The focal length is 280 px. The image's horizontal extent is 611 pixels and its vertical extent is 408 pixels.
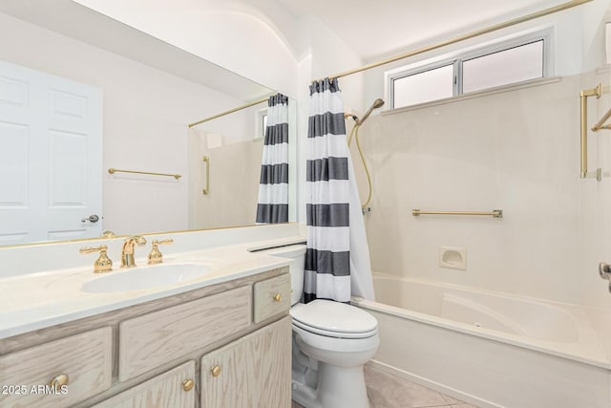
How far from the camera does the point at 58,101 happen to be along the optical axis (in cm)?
101

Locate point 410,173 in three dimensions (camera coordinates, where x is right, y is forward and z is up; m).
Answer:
(0.91, 2.44, 0.27)

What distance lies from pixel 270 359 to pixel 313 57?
1.96m

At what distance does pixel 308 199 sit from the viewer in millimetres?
1900

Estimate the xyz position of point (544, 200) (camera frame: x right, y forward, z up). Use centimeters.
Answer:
(162, 190, 3)

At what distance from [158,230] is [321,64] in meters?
1.68

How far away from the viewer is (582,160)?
4.85ft

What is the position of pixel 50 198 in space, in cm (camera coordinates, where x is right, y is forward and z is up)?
(-91, 100, 2)

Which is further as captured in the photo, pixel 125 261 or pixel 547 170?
pixel 547 170

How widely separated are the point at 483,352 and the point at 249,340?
121 cm

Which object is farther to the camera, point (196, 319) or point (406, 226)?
point (406, 226)

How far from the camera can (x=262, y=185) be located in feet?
6.11

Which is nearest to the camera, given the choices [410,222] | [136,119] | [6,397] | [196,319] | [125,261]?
[6,397]

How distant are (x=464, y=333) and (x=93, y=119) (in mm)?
1970

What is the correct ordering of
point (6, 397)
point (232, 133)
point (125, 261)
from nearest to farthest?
point (6, 397)
point (125, 261)
point (232, 133)

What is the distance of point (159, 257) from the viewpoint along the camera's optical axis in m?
1.11

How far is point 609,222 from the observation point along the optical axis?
129 cm

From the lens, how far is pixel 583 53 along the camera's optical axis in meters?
1.80

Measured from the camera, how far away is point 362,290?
6.08 feet

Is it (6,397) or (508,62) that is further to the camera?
(508,62)

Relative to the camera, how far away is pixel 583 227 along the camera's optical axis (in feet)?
5.73

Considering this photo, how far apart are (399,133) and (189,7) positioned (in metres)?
1.81

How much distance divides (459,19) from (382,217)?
1.65m
